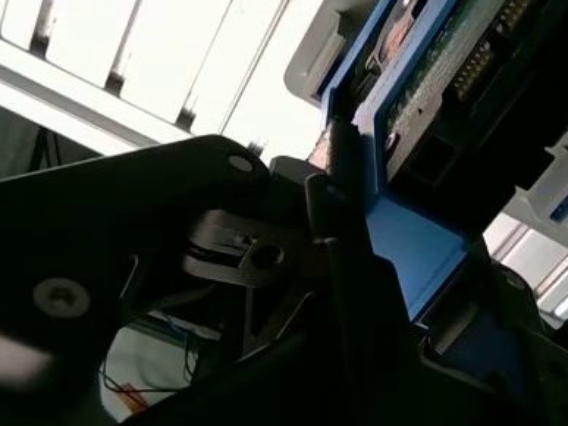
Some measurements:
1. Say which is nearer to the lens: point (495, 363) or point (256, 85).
Point (495, 363)
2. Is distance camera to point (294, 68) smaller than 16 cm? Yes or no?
No
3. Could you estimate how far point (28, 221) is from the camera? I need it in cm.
8.4 cm
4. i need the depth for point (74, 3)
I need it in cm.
29.4 cm
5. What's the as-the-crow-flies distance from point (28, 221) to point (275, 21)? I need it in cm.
22.6 cm
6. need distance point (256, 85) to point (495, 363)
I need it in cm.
23.4 cm
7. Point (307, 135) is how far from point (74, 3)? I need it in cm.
13.0 cm
